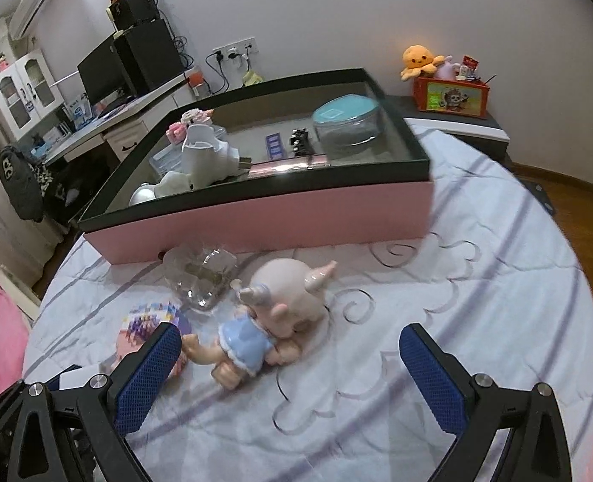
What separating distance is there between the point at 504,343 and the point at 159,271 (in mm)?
242

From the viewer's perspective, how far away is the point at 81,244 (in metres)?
0.249

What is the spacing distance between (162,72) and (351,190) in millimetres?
1341

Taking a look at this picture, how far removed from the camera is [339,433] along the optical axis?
9.7cm

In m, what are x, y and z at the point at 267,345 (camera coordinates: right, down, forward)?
(-0.014, 0.051, 0.121)

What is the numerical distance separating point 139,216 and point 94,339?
0.364ft

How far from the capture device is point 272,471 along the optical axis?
89 mm

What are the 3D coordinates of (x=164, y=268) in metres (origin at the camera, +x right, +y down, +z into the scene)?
(-0.096, 0.019, 0.173)

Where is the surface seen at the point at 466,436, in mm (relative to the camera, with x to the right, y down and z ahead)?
(43, 48, 41)

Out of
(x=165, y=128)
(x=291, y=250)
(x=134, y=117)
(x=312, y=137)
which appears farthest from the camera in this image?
(x=134, y=117)

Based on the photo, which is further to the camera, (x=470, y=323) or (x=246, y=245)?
(x=246, y=245)

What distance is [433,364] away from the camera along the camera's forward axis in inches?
2.95

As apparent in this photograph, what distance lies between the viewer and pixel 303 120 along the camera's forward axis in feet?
0.991

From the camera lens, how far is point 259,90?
29.8 cm

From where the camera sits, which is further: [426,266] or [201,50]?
[201,50]

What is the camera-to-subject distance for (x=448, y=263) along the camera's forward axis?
0.141 meters

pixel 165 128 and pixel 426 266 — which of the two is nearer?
pixel 426 266

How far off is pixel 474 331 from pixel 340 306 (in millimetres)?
79

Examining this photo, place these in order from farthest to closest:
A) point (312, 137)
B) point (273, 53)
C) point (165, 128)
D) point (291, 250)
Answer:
point (273, 53) > point (165, 128) > point (312, 137) > point (291, 250)

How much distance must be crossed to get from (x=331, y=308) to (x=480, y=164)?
191 millimetres

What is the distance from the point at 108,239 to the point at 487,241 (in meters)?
0.290

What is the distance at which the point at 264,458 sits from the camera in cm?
9.4

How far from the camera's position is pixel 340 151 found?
23.3 cm
